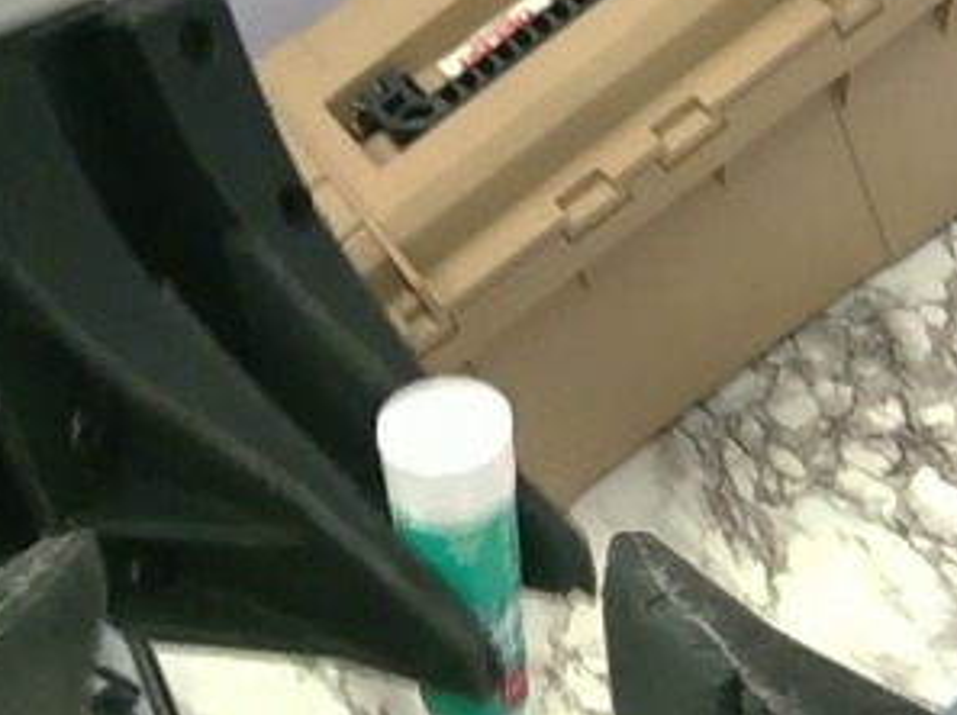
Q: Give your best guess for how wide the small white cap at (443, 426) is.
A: The small white cap at (443, 426) is roughly 0.8 inches across.
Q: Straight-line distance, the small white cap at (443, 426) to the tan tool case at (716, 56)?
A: The vector from the small white cap at (443, 426) to the tan tool case at (716, 56) has a length of 15.1 inches.
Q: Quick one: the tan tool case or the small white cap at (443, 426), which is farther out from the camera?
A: Between the small white cap at (443, 426) and the tan tool case, the object deeper in the scene is the tan tool case.
